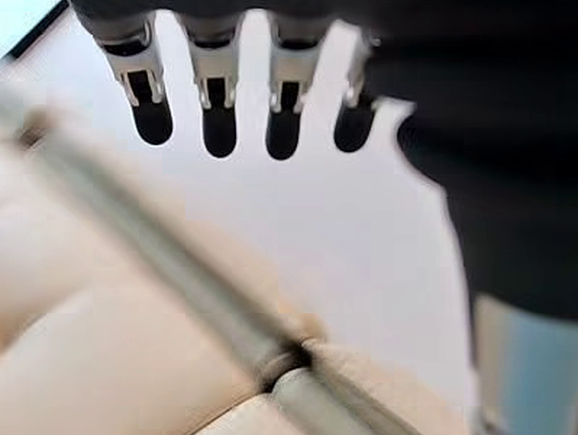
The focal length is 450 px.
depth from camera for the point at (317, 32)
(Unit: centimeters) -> It's 15.2 centimeters away.
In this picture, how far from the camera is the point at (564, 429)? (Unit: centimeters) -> Estimated at 12.3 centimeters.
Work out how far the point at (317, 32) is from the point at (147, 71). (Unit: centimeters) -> 5.9 centimeters
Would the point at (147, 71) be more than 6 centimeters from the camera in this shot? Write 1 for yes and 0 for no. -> 1
